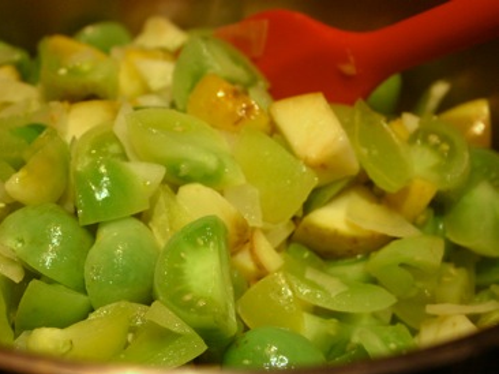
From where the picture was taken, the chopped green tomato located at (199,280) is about 38 cm away.
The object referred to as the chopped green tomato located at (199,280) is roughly 4 cm long.
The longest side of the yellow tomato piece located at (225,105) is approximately 3 cm.
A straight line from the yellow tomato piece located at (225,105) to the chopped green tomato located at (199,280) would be 8 cm long.
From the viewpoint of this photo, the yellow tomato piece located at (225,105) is 44 cm away.
